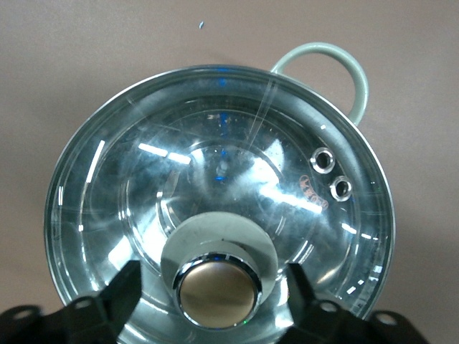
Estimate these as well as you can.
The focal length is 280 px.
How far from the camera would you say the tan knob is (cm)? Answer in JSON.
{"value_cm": 13.4}
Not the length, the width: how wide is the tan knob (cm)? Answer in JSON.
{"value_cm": 3.8}
